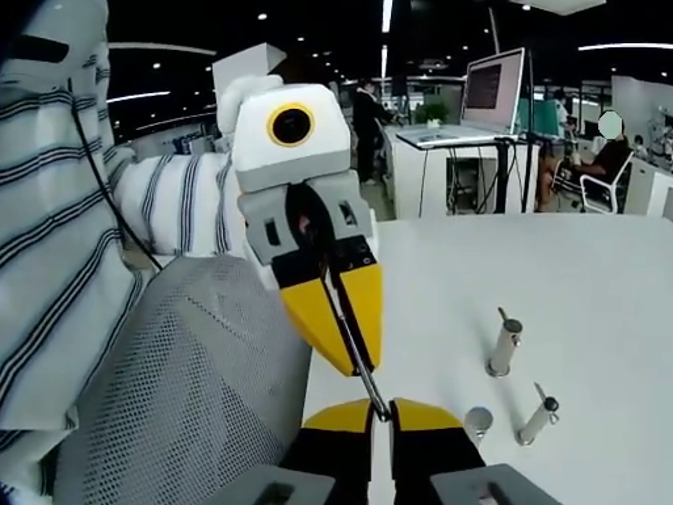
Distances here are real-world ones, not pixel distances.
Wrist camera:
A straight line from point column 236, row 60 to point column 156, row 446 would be 422.5 centimeters long.
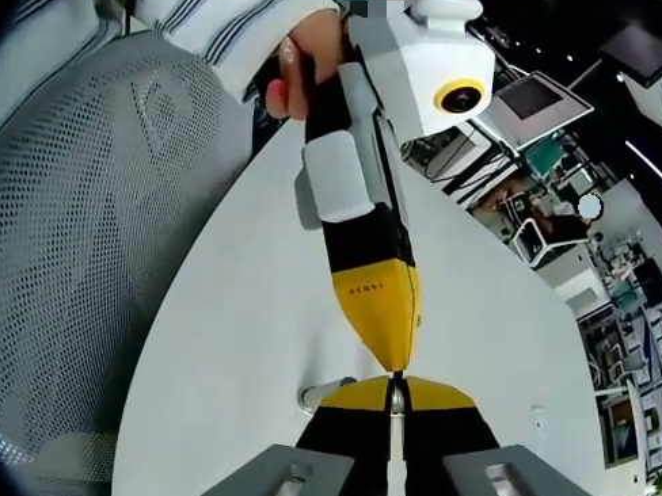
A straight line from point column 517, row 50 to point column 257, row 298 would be 556.4 centimeters long.
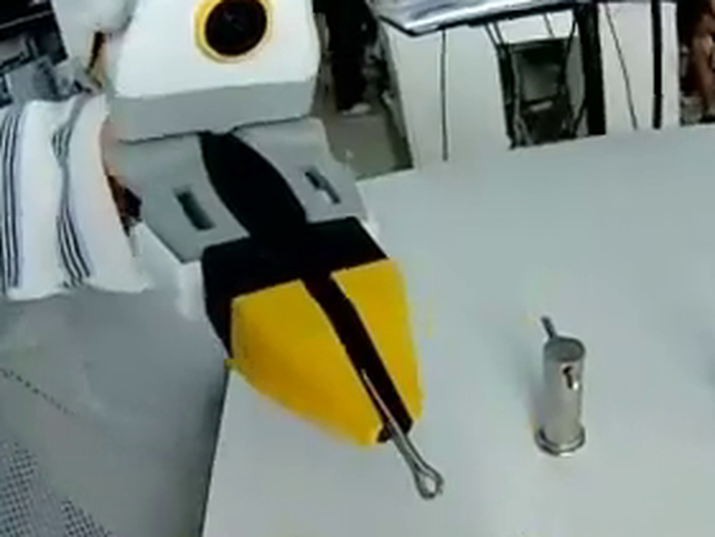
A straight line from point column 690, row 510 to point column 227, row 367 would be 32.2 centimeters long.
